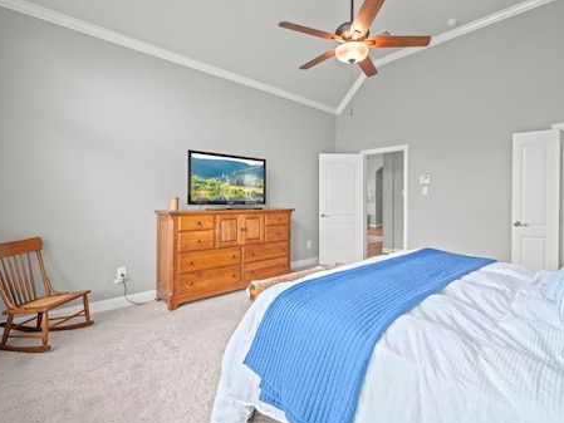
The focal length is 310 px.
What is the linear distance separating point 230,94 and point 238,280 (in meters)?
2.46

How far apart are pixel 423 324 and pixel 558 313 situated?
64 centimetres

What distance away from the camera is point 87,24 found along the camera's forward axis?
10.8ft

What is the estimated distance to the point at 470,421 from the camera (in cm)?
86

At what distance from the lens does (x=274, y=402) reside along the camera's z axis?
1.43 meters

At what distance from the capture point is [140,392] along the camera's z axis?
2.11 m

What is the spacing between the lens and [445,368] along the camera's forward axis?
97cm

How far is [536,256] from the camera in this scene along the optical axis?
10.7ft

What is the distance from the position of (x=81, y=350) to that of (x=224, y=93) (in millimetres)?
3180

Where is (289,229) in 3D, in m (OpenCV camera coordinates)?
(0.14, 0.24, 4.42)

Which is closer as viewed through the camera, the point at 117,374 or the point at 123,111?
the point at 117,374

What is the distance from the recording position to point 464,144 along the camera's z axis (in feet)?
12.7

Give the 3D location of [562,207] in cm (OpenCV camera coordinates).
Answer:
(320, -4, 316)

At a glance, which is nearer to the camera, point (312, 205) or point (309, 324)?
point (309, 324)

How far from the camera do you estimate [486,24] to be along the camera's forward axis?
11.6ft

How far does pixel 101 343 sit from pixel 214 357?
995mm

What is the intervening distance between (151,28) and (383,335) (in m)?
3.78

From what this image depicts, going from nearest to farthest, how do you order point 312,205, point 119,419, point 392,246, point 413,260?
1. point 119,419
2. point 413,260
3. point 312,205
4. point 392,246

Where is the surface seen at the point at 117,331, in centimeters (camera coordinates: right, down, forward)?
(-138, 103, 300)

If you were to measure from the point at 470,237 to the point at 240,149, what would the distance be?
11.0ft

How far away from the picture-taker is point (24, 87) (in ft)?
10.1

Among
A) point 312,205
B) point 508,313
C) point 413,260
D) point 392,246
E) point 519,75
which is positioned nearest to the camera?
point 508,313
